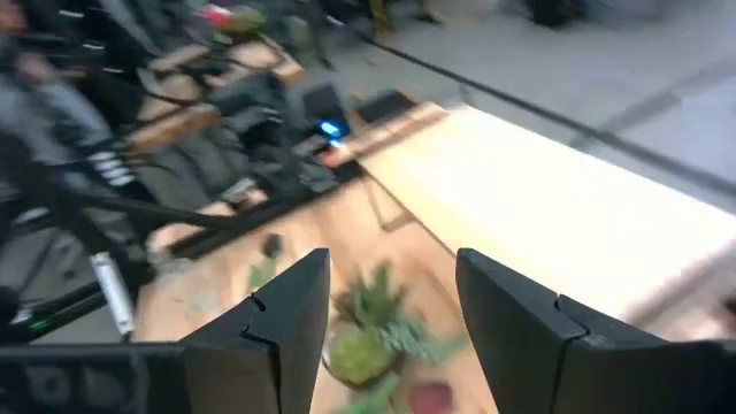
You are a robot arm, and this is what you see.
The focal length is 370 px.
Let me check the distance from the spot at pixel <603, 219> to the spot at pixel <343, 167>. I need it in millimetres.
Around 539 millimetres.

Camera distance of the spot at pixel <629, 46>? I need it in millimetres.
Around 2580 millimetres.

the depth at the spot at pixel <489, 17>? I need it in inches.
Around 151 inches.

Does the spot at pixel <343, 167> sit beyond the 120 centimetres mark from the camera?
No.

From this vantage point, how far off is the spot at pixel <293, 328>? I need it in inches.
Around 3 inches.

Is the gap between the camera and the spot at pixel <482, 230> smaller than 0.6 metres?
Yes.

